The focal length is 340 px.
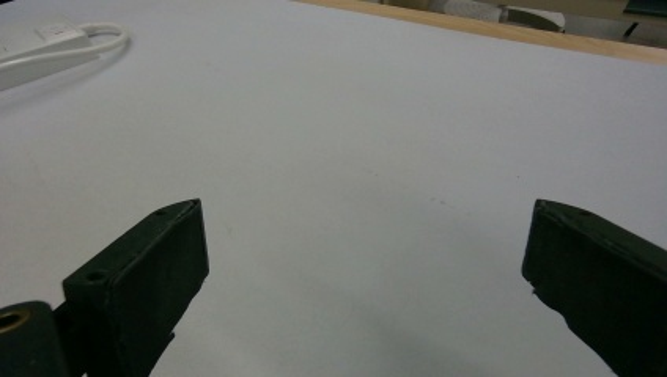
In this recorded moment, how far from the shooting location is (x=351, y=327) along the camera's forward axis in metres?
0.144

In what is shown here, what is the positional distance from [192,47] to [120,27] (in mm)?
95

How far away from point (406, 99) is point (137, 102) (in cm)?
21.3

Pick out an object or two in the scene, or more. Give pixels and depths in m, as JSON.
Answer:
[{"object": "strip", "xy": [47, 47], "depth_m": 0.300}]

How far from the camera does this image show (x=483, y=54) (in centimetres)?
30.8

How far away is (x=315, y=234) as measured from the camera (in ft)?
0.582

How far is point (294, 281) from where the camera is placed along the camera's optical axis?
0.159m

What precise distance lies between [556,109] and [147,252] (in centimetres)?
27.7

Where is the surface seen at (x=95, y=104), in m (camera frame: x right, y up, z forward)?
(-0.191, 0.069, 0.273)

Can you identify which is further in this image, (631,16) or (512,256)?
(631,16)

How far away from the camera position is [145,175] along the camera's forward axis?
0.213 meters

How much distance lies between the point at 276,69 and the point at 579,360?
28.1cm

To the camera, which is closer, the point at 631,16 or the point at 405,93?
the point at 405,93

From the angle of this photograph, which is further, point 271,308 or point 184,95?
point 184,95

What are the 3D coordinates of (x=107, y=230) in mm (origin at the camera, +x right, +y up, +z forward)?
(-122, -22, 184)

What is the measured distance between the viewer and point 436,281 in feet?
0.514

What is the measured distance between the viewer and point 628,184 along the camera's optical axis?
0.194 meters

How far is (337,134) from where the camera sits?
0.234 m
